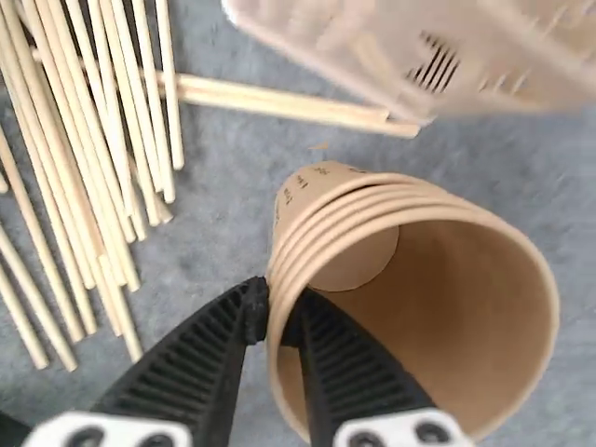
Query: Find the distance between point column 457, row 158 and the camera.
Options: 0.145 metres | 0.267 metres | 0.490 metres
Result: 0.267 metres
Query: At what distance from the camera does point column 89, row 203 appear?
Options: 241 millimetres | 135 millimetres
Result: 241 millimetres
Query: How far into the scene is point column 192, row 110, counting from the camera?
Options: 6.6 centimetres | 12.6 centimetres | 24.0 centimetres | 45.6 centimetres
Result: 24.0 centimetres
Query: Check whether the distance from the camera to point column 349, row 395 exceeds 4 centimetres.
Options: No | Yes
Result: Yes
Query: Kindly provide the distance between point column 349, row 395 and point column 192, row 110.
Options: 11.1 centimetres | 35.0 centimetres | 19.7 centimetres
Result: 19.7 centimetres
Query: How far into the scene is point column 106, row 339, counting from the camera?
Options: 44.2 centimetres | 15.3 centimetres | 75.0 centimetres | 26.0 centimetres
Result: 26.0 centimetres
